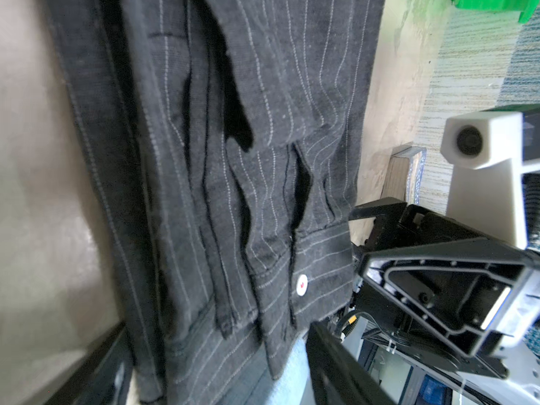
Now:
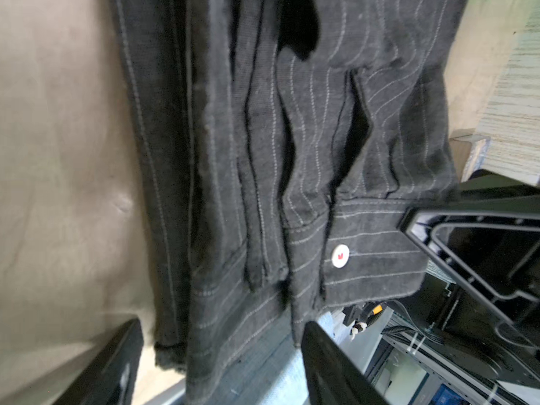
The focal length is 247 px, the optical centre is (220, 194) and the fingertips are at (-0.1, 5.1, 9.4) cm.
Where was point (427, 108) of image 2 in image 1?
[349, 151]
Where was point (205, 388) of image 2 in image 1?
out of view
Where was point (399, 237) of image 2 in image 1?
[338, 257]
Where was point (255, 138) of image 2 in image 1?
[213, 208]
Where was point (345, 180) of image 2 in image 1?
[302, 222]
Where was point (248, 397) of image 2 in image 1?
out of view
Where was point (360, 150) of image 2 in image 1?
[308, 196]
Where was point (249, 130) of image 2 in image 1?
[208, 202]
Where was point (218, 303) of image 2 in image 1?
[191, 358]
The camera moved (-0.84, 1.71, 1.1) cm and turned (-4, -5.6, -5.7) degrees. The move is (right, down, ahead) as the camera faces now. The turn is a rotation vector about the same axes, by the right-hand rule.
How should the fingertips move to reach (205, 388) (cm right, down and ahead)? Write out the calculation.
Same point in image 1: out of view, so can't triangulate
Estimated depth ≈ 9.3 cm
Right of the camera ≈ -0.6 cm
Down from the camera ≈ 6.9 cm
Offset = (right, down, depth) - fingertips = (-0.6, 6.9, 9.3) - (-0.1, 5.1, 9.4) = (-0.5, 1.8, -0.1) cm
Is that point where the fingertips would close? maybe
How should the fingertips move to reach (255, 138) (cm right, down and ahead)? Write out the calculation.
Same point in image 1: (213, 208)
Lens distortion: small, but non-square pixels can throw off triangulation
Estimated depth ≈ 8.5 cm
Right of the camera = (x - centre x) * depth / focal length = (255 - 220) * 8.5 / 247 = 1.2 cm
Down from the camera = (y - centre y) * depth / focal length = (138 - 194) * 8.5 / 247 = -1.9 cm
Offset = (right, down, depth) - fingertips = (1.2, -1.9, 8.5) - (-0.1, 5.1, 9.4) = (1.3, -7.0, -0.9) cm
Is that point where the fingertips would close? no
